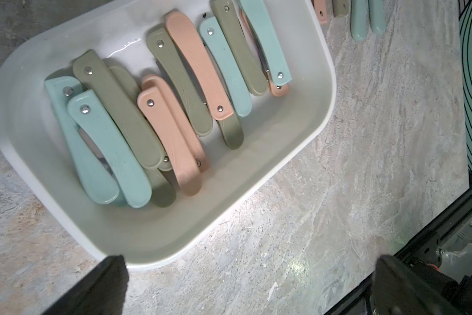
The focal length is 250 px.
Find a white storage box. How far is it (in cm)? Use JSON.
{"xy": [149, 234], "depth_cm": 20.7}
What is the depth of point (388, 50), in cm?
39.0
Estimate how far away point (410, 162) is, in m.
0.433
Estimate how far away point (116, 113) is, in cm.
20.2
